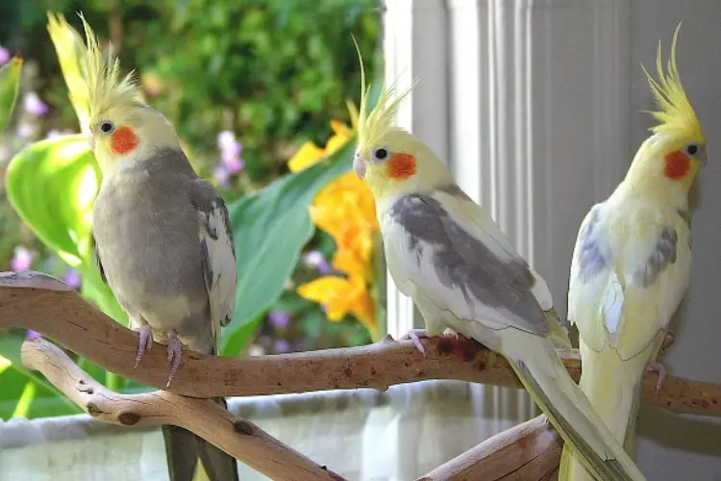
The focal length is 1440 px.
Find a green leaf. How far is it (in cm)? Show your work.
Position in the image: (273, 240)
Edge pixels: (221, 349), (348, 141)
Span in pixels = sqrt((348 - 221)**2 + (349 - 141)**2) = 244 px
Actual span ~ 17.1 cm
Depth = focal length * actual span / span in pixels = 1440 * 17.1 / 244 = 100.9 cm
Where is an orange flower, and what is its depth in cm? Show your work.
Position in the image: (346, 232)
Edge pixels: (331, 122), (373, 336)
Span in pixels = sqrt((373 - 331)**2 + (336 - 122)**2) = 218 px
Actual span ~ 15.7 cm
Depth = focal length * actual span / span in pixels = 1440 * 15.7 / 218 = 103.7 cm
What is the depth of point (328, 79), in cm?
112.1
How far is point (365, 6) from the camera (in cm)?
108.1
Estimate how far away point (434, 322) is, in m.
0.840
